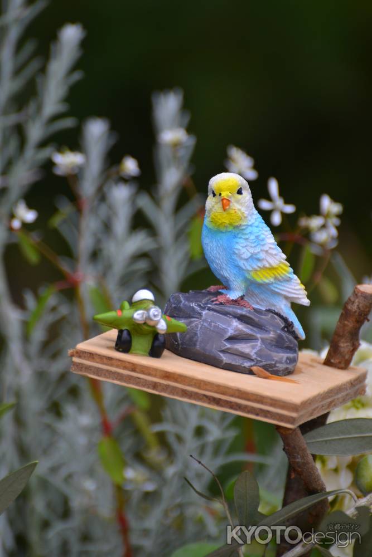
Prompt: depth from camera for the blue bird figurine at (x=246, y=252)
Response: ~0.454 meters

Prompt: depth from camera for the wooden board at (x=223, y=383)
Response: ~0.408 meters

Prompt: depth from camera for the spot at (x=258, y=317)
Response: ~0.449 meters

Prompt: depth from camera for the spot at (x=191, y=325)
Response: ~0.443 meters

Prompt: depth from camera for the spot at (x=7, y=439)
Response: ~0.623 meters

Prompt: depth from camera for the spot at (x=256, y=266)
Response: ~0.453 meters

